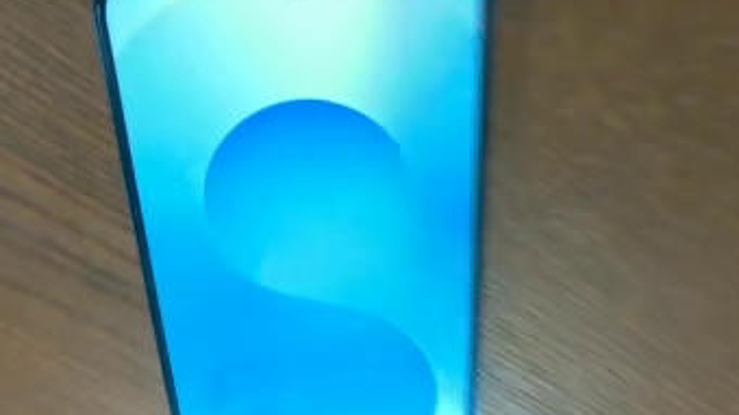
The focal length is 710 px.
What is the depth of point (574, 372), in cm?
18.7
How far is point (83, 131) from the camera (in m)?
0.152
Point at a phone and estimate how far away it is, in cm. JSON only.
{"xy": [294, 61], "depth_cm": 14.1}
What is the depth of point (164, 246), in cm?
15.7
